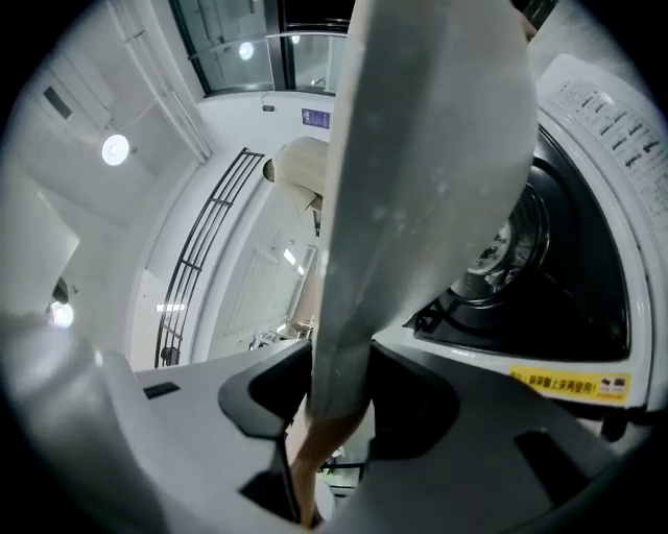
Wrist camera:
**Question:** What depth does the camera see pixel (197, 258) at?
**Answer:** 2.20 m

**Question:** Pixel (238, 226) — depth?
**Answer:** 2.37 m

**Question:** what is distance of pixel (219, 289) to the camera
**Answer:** 2.20 m

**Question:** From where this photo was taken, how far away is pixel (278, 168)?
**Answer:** 0.90 m

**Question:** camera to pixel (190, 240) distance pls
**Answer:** 2.21 m

